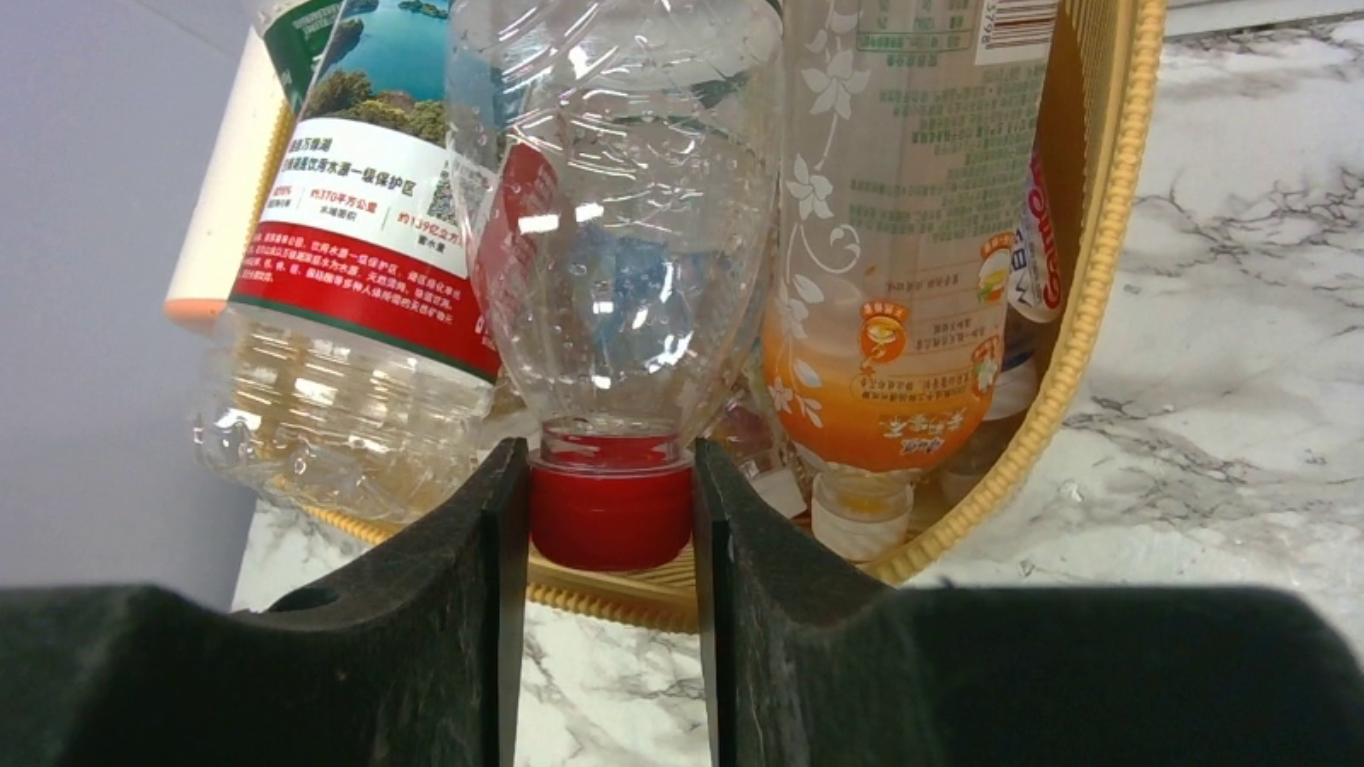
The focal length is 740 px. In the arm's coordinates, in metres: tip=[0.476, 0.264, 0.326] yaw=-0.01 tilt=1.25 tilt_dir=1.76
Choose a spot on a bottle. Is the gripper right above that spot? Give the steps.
Bottle: pixel (612, 84)
Spot straight below the gripper: (612, 454)
Gap right in the image ≈ 0.025 m
Gap up in the image ≈ 0.053 m
Image right, in the arm's axes = (cos(yaw), sin(yaw)) = (cos(-0.01), sin(-0.01)) = (1.000, -0.010)
Image up, in the arm's axes = (-sin(yaw), cos(yaw)) = (0.010, 1.000)
Move = gap right · image right + gap up · image up = 0.025 · (1.000, -0.010) + 0.053 · (0.010, 1.000) = (0.026, 0.053) m
New position = tip + move = (0.476, 0.264) + (0.026, 0.053) = (0.502, 0.317) m
Length of the move = √(0.026² + 0.053²) = 0.059 m
Lined up (within 0.02 m)? 0.059 ≥ 0.02, so no
